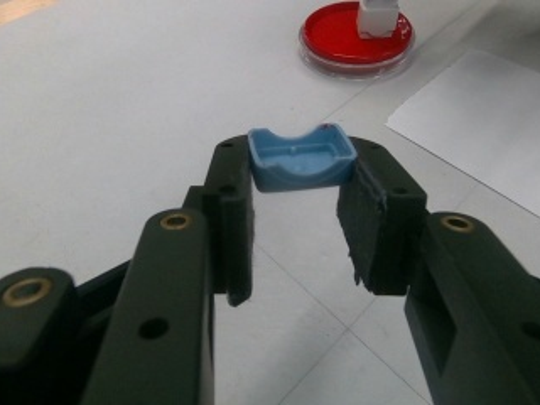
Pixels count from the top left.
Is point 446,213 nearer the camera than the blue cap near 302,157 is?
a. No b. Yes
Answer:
b
